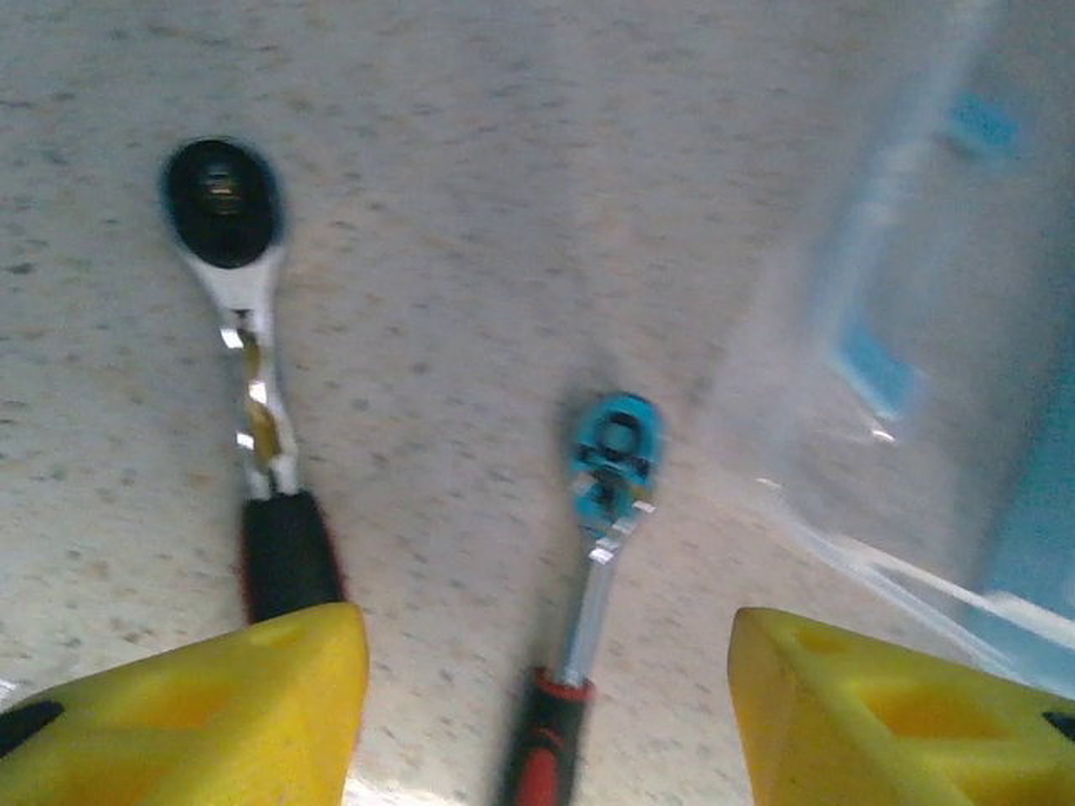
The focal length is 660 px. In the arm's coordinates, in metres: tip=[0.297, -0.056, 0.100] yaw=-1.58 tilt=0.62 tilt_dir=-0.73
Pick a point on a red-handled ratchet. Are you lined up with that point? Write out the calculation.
Red-handled ratchet: at (597, 556)
Going straight down, the gripper lands at: (402, 521)
Gap right in the image ≈ 0.054 m
Gap up in the image ≈ -0.013 m
Image right, in the arm's axes = (cos(yaw), sin(yaw)) = (cos(-1.58), sin(-1.58)) = (-0.009, -1.000)
Image up, in the arm's axes = (-sin(yaw), cos(yaw)) = (1.000, -0.009)
Move = gap right × image right + gap up × image up = 0.054 × (-0.009, -1.000) + (-0.013) × (1.000, -0.009) = (-0.013, -0.054) m
Target = tip + move = (0.297, -0.056) + (-0.013, -0.054) = (0.284, -0.110) m
Length of the move = √((-0.013)² + (-0.054)²) = 0.056 m
Lined up (within 0.02 m)? 0.056 ≥ 0.02, so no
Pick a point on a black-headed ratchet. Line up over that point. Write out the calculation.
Black-headed ratchet: at (249, 353)
Going straight down, the gripper lands at: (402, 521)
Gap right in the image ≈ -0.037 m
Gap up in the image ≈ 0.046 m
Image right, in the arm's axes = (cos(yaw), sin(yaw)) = (cos(-1.58), sin(-1.58)) = (-0.009, -1.000)
Image up, in the arm's axes = (-sin(yaw), cos(yaw)) = (1.000, -0.009)
Move = gap right × image right + gap up × image up = -0.037 × (-0.009, -1.000) + 0.046 × (1.000, -0.009) = (0.046, 0.037) m
Target = tip + move = (0.297, -0.056) + (0.046, 0.037) = (0.343, -0.019) m
Length of the move = √(0.046² + 0.037²) = 0.059 m
Lined up already (within 0.02 m)? 0.059 ≥ 0.02, so no
